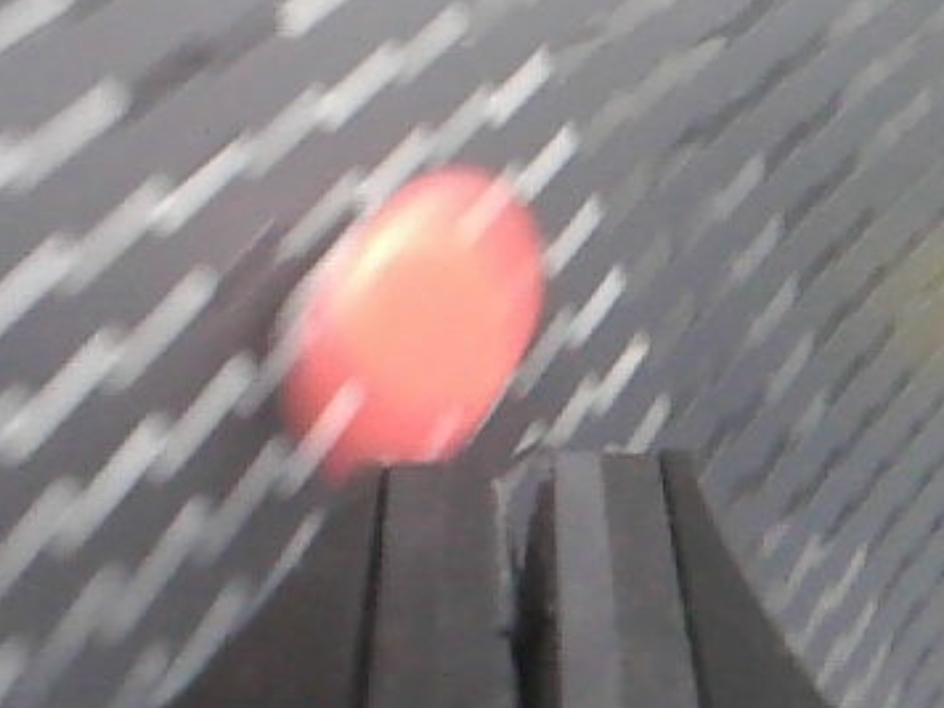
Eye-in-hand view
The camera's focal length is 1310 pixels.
Q1. open gripper how much for the smaller red button near (409, 335)?
A1. I'd put it at 3.7 cm.

Q2. The smaller red button near (409, 335) — depth?
A2. Around 20.7 cm.

